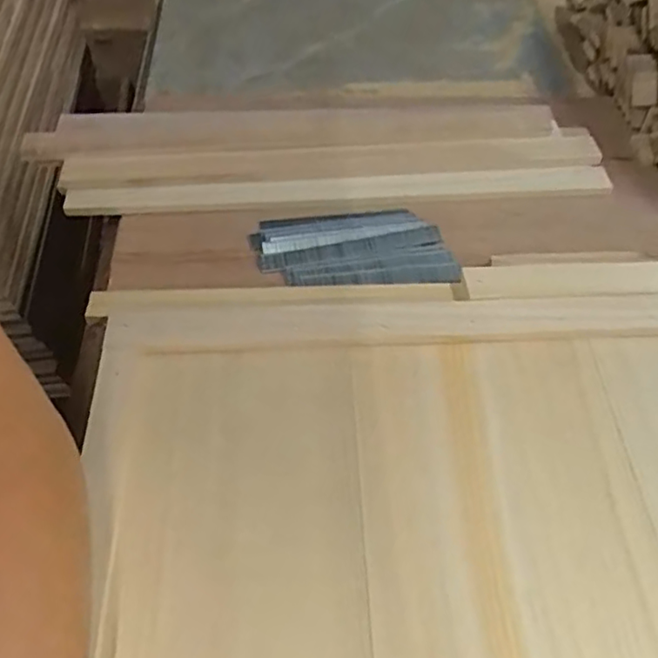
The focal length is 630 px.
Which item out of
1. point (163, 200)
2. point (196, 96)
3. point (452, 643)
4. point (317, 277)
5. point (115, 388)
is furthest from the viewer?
point (196, 96)

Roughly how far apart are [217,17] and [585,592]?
0.625m

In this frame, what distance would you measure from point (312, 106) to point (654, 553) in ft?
1.410

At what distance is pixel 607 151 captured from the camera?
1.761 feet

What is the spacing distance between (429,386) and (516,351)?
62 millimetres

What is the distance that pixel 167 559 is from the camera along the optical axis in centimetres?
31.6

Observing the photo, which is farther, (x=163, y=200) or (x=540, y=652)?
(x=163, y=200)

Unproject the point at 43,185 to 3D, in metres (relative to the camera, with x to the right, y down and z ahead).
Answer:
(-0.274, -0.138, 0.603)

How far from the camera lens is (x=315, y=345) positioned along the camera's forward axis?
39.7 centimetres

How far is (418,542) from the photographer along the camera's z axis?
321mm

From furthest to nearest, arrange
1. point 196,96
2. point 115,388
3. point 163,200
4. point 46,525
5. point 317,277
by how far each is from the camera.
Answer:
1. point 196,96
2. point 163,200
3. point 317,277
4. point 115,388
5. point 46,525

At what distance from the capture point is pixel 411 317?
40.4 cm

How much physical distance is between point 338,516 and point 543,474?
4.58 inches

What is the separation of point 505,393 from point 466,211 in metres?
0.161

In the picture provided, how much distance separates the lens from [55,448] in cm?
29.1

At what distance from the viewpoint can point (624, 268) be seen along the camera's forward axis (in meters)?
0.421

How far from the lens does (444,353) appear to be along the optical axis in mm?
395

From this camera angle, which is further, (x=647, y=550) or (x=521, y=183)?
(x=521, y=183)

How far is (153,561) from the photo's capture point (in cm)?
31.5

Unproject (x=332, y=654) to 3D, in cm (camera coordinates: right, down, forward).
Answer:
(0.1, 15.2, 29.1)

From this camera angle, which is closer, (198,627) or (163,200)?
(198,627)

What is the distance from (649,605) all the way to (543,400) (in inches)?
4.63

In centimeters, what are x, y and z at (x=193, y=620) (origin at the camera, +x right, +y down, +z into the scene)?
(-6.5, 14.0, 30.0)
